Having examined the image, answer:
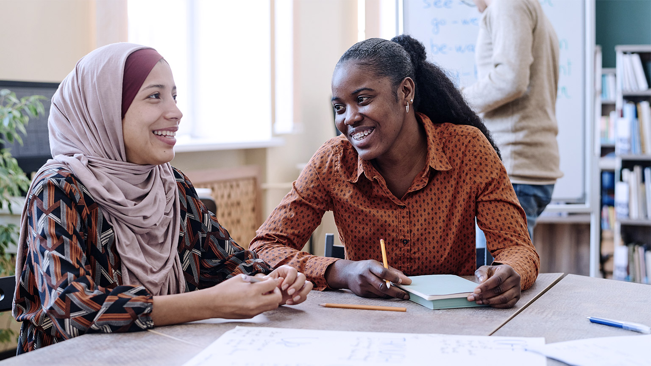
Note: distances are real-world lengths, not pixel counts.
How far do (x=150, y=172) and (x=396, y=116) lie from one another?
644mm

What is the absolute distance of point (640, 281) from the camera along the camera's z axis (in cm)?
423

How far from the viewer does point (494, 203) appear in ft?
4.70

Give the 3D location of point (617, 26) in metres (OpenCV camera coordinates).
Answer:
(2.48, -1.33, 4.70)

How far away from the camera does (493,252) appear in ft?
4.66

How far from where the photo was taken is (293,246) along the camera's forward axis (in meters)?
1.51

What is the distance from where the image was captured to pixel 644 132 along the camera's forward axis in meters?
4.12

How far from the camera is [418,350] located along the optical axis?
2.80 feet

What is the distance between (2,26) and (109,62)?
1.32 metres

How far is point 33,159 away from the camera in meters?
2.16

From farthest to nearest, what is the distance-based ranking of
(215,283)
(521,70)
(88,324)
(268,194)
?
(268,194), (521,70), (215,283), (88,324)

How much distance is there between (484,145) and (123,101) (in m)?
0.93

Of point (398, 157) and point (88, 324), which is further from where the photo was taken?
point (398, 157)

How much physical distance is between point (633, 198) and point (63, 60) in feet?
12.9

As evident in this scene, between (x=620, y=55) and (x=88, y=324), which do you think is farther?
(x=620, y=55)

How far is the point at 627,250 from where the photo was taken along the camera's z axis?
4234mm

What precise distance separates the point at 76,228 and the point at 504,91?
5.69 ft

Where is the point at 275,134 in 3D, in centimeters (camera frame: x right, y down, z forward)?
(-33, -32, 369)

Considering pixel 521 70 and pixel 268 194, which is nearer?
pixel 521 70

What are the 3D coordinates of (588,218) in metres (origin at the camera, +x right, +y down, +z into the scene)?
(1.57, 0.21, 3.30)

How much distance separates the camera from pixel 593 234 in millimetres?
3398

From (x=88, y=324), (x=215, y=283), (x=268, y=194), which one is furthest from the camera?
(x=268, y=194)

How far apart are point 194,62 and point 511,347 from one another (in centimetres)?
289
